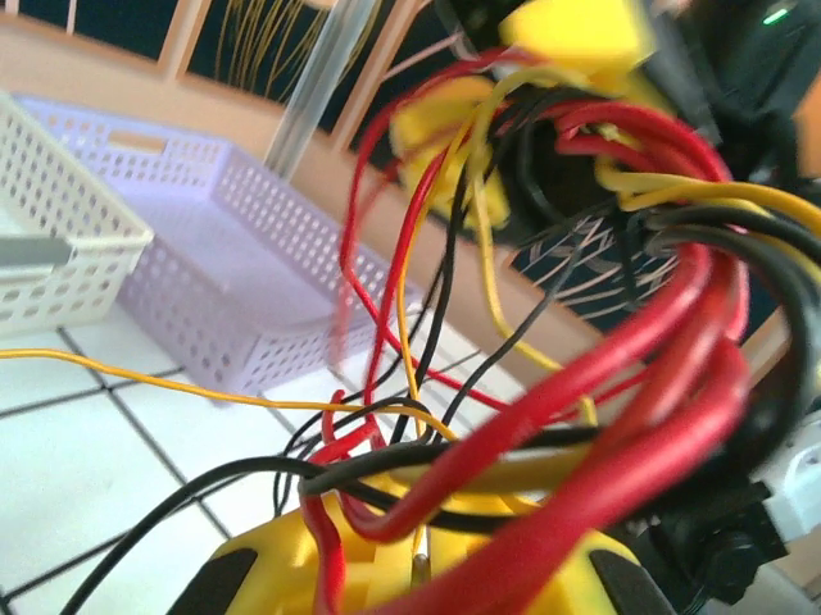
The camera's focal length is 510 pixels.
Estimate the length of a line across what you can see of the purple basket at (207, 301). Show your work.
Physical size ≈ 33.6 cm
Edges: (71, 107), (325, 360)
Size in pixels = sqrt((325 - 71)^2 + (360 - 107)^2) = 359 px
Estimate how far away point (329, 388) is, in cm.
46.3
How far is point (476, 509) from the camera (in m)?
0.074
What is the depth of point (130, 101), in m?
0.652
